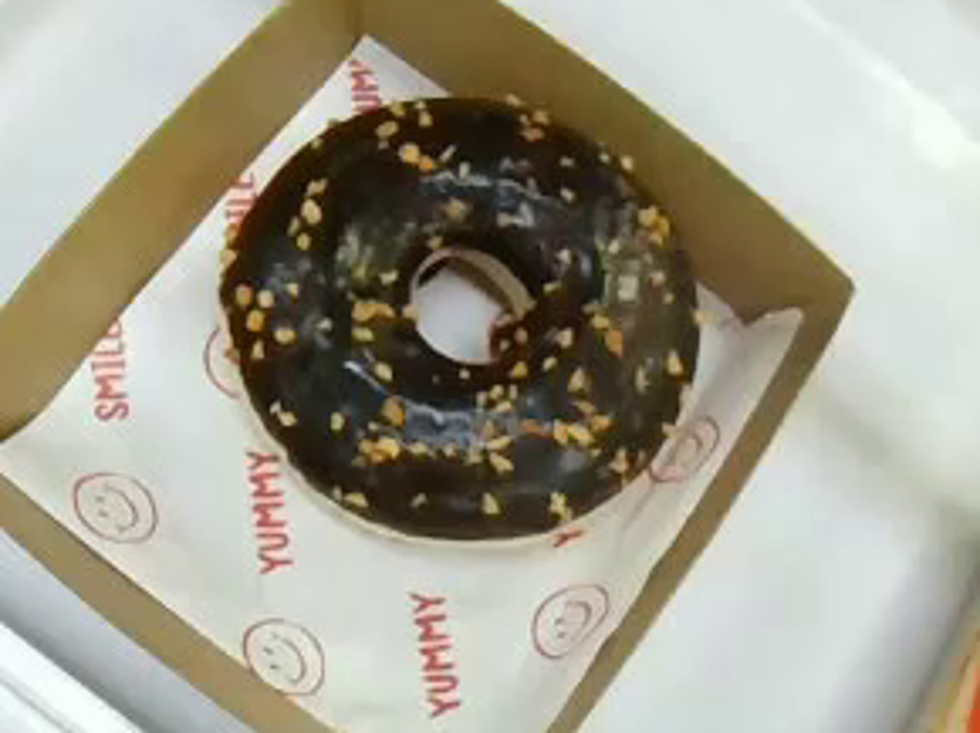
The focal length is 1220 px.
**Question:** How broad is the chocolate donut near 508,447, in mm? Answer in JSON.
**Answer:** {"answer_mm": 86}

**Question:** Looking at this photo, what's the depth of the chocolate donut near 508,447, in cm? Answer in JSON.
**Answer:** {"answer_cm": 21.6}

